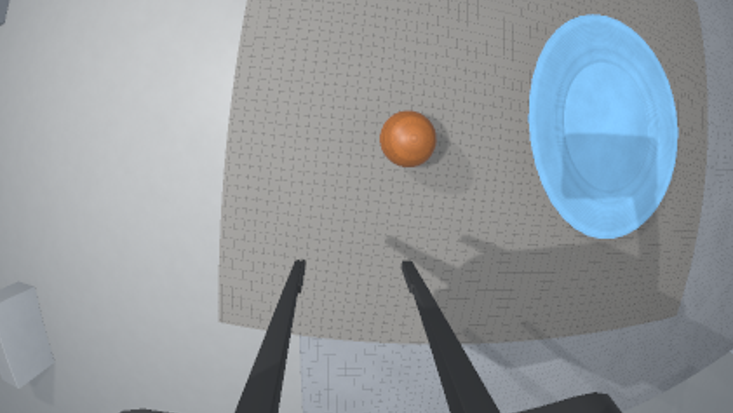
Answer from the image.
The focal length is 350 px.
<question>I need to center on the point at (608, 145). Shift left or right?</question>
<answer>right</answer>
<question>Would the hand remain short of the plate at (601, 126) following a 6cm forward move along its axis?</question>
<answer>yes</answer>
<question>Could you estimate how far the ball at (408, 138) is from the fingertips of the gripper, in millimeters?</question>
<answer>101mm</answer>
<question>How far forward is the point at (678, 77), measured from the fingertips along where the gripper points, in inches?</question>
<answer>5.0in</answer>
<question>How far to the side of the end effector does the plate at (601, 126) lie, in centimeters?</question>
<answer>right: 24.9cm</answer>
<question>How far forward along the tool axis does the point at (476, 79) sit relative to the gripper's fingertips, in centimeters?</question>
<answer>12.5cm</answer>
